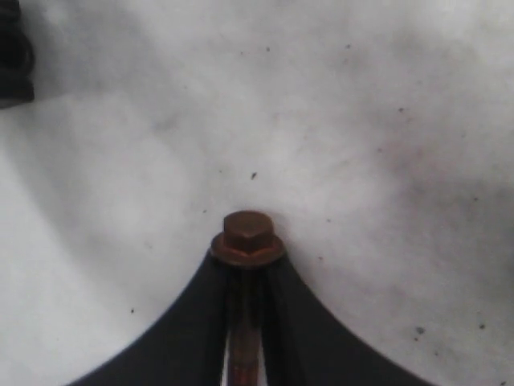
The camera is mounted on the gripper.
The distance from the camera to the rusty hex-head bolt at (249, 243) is 4.1 inches.
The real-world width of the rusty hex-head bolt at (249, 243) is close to 0.7 inches.
